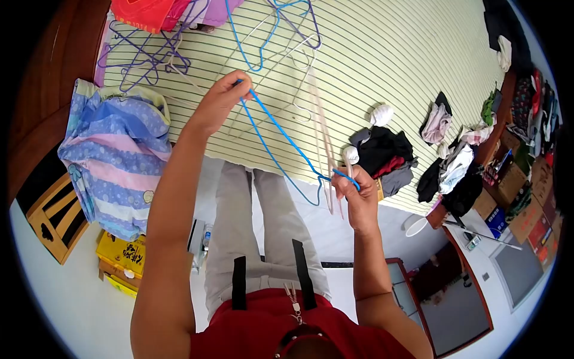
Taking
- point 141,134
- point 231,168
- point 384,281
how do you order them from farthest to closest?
point 231,168
point 141,134
point 384,281

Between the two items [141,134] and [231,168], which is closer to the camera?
[141,134]

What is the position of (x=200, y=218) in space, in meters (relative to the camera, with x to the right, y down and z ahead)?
(-0.669, 0.375, 1.258)

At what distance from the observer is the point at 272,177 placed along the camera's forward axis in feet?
2.60

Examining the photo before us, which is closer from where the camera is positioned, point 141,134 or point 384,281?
point 384,281

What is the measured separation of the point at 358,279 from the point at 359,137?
493 millimetres

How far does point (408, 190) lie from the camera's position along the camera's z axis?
883 mm

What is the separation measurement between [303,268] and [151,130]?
615mm

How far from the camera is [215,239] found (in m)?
0.50

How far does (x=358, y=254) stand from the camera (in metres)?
0.33

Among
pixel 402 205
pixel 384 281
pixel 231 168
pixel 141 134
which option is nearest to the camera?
pixel 384 281

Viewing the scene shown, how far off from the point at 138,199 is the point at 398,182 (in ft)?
3.70

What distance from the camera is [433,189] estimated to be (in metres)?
0.84

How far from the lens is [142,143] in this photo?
0.54 m

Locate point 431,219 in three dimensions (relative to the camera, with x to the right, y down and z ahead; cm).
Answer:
(109.2, 37.7, 104.3)

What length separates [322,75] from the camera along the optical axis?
0.52 meters

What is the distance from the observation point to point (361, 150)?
2.171 ft

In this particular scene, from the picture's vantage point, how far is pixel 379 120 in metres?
0.57

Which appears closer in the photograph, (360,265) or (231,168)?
(360,265)

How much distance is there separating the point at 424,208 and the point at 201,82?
1.49 meters

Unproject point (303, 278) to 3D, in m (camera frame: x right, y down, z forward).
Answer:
(0.035, 0.233, 0.343)

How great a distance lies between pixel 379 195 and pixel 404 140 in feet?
0.90

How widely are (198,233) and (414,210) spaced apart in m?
1.54
